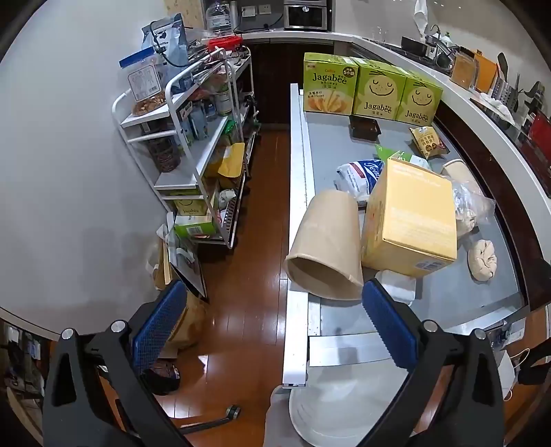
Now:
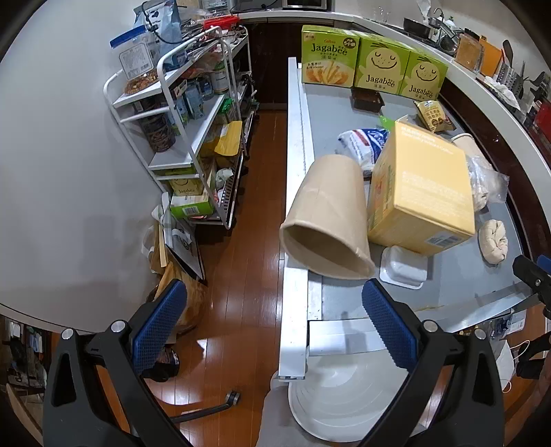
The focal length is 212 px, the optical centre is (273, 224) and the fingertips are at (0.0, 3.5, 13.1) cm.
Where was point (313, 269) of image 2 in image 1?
[313, 292]
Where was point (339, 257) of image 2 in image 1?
[335, 282]
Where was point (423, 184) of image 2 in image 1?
[410, 218]
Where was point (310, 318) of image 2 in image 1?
[309, 334]
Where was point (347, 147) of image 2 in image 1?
[344, 179]
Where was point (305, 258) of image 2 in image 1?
[306, 283]
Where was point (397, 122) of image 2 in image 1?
[389, 159]
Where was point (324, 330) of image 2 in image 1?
[323, 344]
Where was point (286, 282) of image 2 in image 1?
[289, 304]
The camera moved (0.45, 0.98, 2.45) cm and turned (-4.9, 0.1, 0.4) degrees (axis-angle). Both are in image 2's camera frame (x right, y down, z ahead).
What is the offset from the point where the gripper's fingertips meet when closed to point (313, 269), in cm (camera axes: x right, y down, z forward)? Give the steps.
Match in image 1: (313, 292)
Lens distortion: small
Corrected for the turn = (313, 292) rotated by (4.9, -0.1, -0.4) degrees = (312, 272)
Parallax in y = 272 − 269 = 3 px, too small to triangulate
Depth ≈ 15.6 cm
Right of the camera ≈ 3.1 cm
Down from the camera ≈ 3.4 cm
Offset = (right, down, depth) − fingertips = (3.1, 3.4, 15.6) − (0.0, 3.5, 13.1) = (3.1, -0.1, 2.5) cm
Is that point where the fingertips would close? no
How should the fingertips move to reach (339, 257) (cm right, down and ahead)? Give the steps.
Match in image 1: (335, 282)
Lens distortion: small
Corrected for the turn = (335, 282) rotated by (4.9, -0.1, -0.4) degrees = (334, 262)
Parallax in x = 334 − 339 = -5 px, too small to triangulate
Depth ≈ 16.3 cm
Right of the camera ≈ 5.3 cm
Down from the camera ≈ 2.6 cm
Offset = (right, down, depth) − fingertips = (5.3, 2.6, 16.3) − (0.0, 3.5, 13.1) = (5.3, -0.9, 3.2) cm
Is that point where the fingertips would close? no
